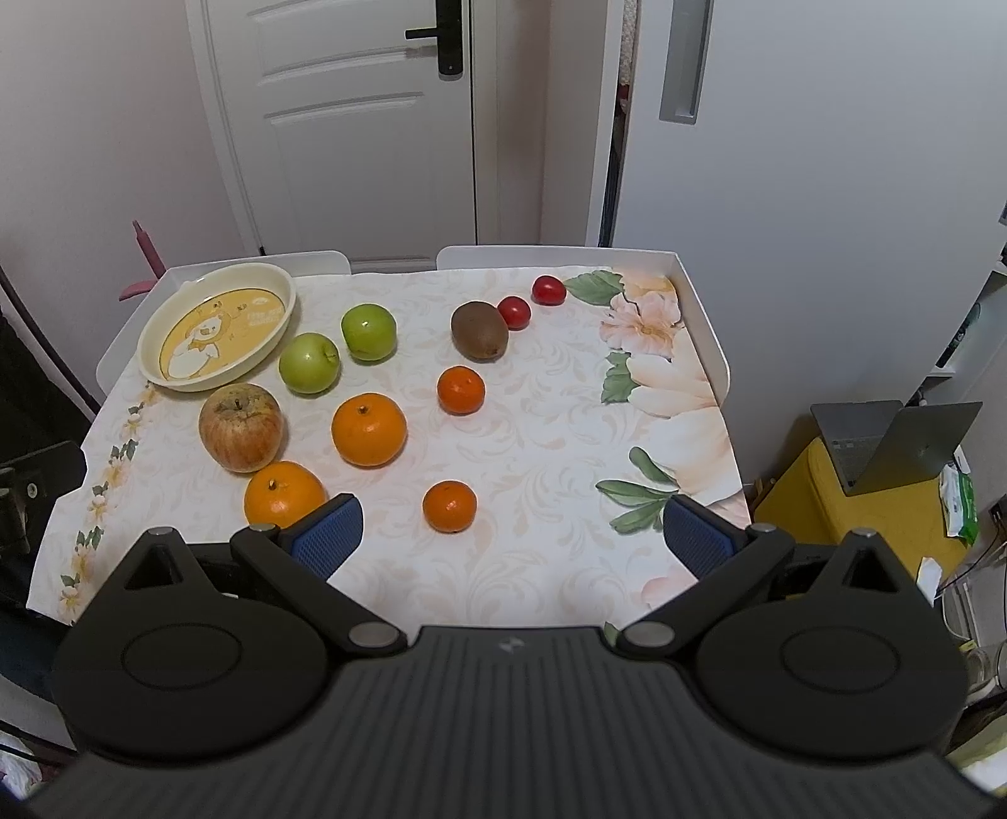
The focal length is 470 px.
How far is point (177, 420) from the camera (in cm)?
37.9
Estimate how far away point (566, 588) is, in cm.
29.4
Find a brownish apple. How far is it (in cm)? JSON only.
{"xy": [239, 419], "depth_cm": 31.1}
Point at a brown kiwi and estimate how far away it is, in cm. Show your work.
Location: (480, 331)
Edge pixels: (451, 331), (508, 331)
Size in pixels = 508 - 451 = 57 px
Real size ≈ 5.3 cm
Depth = focal length · real size / size in pixels = 470 · 5.3 / 57 = 43.7 cm
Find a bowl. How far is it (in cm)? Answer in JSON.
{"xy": [225, 319], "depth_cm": 47.0}
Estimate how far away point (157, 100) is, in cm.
79.5
